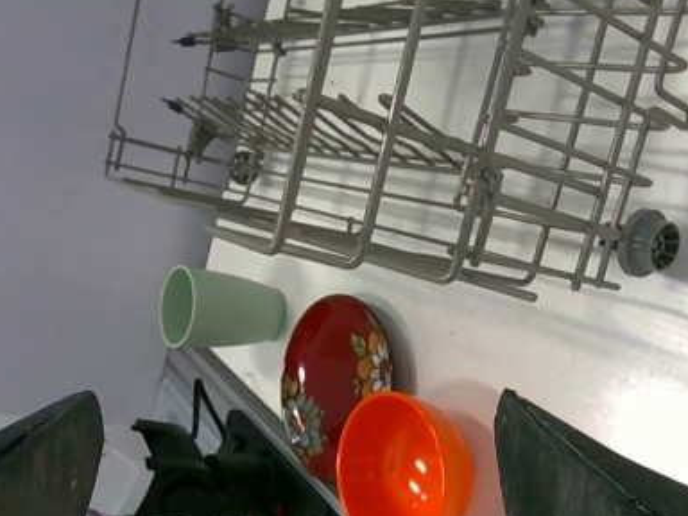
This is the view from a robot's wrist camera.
Input: Say how far the pale green cup at pixel <208, 310> is from the red floral-patterned bowl at pixel <339, 361>. [cm]
Output: 13
Input: Planning a pinch grasp: is the pale green cup at pixel <208, 310> narrower than the 4.3 cm finger gap? Yes or no?
Output: No.
Input: Next: overall length of the pale green cup at pixel <208, 310>. [cm]
Output: 12
